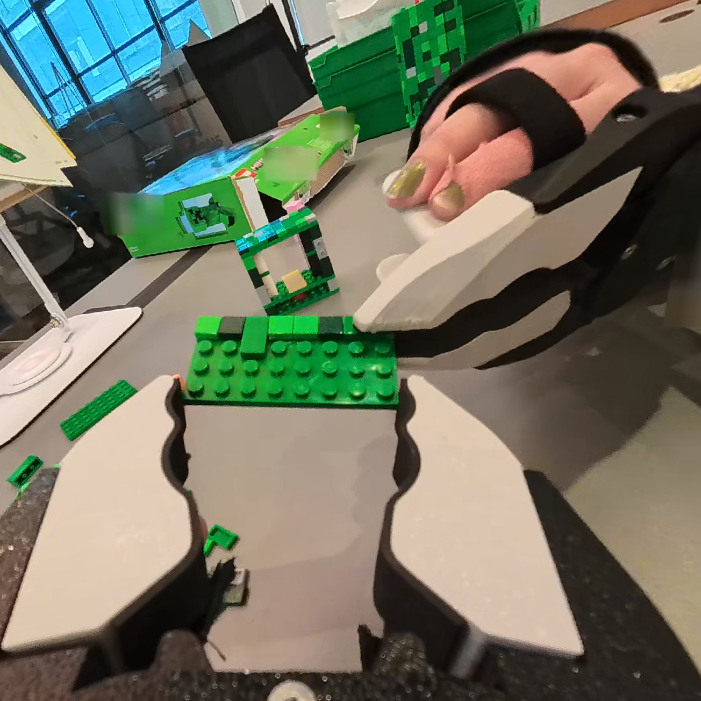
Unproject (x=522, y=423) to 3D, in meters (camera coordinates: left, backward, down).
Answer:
(-0.077, -0.212, 0.037)

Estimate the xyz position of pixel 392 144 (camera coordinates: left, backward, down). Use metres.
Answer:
(-0.051, -0.708, -0.293)

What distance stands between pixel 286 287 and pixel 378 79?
1.609 feet

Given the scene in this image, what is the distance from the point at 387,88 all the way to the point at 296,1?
407.9 cm

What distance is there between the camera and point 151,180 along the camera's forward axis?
3.837 m

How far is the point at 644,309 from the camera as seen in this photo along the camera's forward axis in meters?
0.256

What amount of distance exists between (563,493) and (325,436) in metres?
0.114

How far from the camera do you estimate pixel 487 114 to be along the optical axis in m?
0.157

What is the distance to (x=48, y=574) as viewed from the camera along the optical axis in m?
0.057

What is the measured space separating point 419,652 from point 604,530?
0.137m

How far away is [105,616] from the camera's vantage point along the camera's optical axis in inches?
2.09

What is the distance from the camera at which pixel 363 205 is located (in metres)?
0.533

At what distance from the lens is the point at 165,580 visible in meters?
0.059

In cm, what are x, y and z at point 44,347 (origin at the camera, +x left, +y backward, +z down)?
(36.4, -46.8, -0.1)

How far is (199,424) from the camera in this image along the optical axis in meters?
0.278

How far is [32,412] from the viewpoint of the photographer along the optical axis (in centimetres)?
35.3
